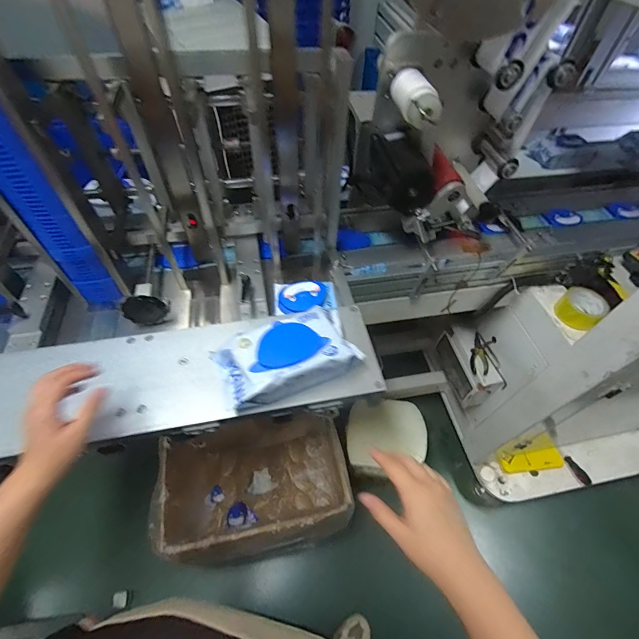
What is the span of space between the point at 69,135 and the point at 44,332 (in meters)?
0.333

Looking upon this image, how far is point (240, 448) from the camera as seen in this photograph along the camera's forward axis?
4.127 feet

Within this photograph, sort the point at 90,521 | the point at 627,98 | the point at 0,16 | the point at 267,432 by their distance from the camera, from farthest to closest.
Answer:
the point at 627,98 → the point at 267,432 → the point at 90,521 → the point at 0,16

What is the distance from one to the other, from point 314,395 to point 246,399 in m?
0.116

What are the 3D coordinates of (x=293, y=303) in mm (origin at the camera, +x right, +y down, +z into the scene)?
(-51, -31, 675)

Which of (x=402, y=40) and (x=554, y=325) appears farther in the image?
(x=554, y=325)

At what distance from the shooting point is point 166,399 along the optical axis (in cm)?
53.0

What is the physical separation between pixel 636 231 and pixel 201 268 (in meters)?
1.127

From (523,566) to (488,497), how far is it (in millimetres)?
294

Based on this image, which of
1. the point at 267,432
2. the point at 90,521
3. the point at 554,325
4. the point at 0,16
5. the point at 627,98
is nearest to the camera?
the point at 0,16

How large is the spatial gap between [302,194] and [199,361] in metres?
0.393

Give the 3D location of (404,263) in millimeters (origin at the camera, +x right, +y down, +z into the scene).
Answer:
(198, -130, 799)

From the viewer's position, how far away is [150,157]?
62.4 cm

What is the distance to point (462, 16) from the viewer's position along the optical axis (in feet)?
1.820

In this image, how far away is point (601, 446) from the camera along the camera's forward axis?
131.4cm

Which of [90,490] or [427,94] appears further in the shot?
[90,490]

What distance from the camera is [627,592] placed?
1.434 metres

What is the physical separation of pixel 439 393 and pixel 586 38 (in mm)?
1471

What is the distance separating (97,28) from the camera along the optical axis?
0.431 meters

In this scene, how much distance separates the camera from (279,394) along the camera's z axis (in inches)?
19.72

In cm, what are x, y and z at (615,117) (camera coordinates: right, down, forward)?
(130.0, -88.5, 150.2)

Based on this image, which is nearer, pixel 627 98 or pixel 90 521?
pixel 90 521

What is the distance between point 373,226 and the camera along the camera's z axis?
0.872 metres
